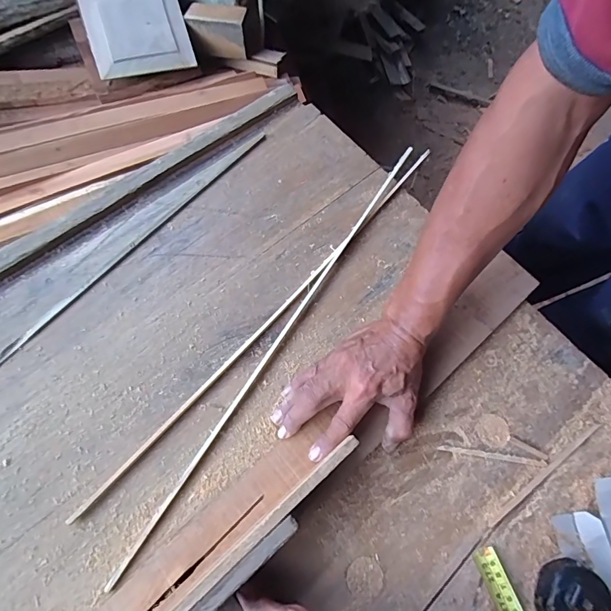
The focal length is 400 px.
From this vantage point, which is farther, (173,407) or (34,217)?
(34,217)

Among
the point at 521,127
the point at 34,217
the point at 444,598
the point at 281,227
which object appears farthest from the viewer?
the point at 34,217

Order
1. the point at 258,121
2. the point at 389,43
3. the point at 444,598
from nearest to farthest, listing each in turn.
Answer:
the point at 444,598 → the point at 258,121 → the point at 389,43

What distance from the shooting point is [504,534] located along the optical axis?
0.40 meters

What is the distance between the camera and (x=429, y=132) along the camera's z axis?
1618 mm

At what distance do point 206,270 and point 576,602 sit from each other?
1.581 feet

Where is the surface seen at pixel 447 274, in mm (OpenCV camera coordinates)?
(131, -29, 369)

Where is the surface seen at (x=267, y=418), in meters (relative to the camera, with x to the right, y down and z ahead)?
(-0.039, 0.118, 0.421)

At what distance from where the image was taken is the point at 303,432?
40.8 cm

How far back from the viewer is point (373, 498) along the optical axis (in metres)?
0.40

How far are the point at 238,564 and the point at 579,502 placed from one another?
13.68 inches

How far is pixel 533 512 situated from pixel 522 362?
156 mm

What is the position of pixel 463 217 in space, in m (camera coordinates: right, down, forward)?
(0.137, -0.076, 0.348)

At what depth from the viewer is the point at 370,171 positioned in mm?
545

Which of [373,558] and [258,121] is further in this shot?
[258,121]

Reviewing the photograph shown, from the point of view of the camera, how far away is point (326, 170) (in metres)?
0.54

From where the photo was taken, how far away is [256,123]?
1.888 ft

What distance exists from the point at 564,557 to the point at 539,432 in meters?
0.12

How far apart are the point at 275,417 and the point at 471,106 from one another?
72.36 inches

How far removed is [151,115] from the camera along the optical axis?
78.6cm

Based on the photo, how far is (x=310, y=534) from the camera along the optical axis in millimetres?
384

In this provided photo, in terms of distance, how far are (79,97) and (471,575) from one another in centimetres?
103.6

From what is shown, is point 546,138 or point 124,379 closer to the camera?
point 546,138
